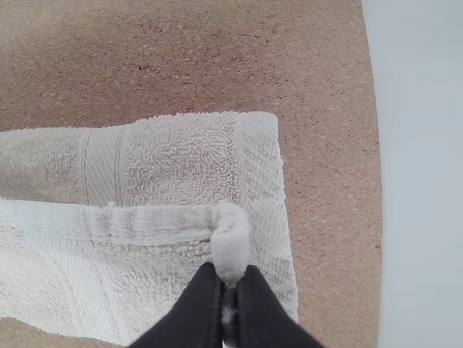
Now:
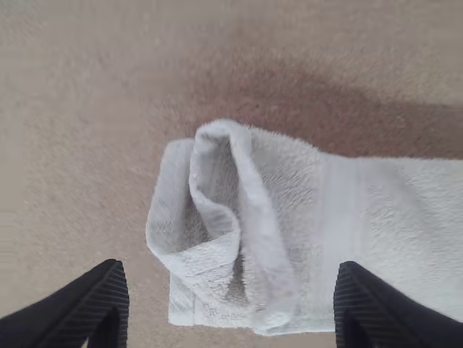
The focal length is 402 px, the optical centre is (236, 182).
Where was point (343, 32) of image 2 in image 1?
out of view
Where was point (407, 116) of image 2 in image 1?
[36, 54]
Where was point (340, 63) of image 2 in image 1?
out of view
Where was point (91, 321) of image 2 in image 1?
on the gripper
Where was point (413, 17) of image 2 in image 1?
out of view
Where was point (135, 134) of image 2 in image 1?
out of view
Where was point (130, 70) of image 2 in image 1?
out of view
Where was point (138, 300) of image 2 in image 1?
out of view
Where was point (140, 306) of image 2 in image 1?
out of view
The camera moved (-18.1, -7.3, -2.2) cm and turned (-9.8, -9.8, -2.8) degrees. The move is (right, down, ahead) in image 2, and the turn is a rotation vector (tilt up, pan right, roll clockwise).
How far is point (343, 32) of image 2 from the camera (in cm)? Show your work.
In image 1: out of view, so can't triangulate
Depth by eye ~ 20.9 cm
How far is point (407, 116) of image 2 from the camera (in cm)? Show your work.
In image 1: (36, 54)
Lens distortion: too large to triangulate
Depth by eye ~ 21.6 cm
